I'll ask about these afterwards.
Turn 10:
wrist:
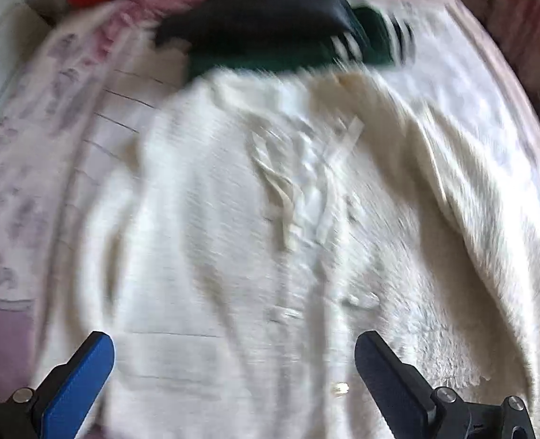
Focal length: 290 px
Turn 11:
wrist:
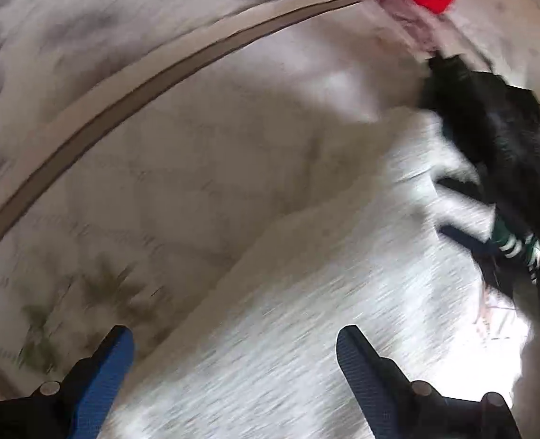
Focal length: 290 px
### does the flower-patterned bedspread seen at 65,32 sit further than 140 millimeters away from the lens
yes

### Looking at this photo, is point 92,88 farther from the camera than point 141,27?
no

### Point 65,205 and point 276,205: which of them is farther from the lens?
point 276,205

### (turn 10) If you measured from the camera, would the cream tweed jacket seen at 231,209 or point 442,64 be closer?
the cream tweed jacket seen at 231,209

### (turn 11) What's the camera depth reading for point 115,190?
209 millimeters

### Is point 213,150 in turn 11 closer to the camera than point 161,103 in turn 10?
yes

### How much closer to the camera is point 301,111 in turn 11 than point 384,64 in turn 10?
128 millimeters

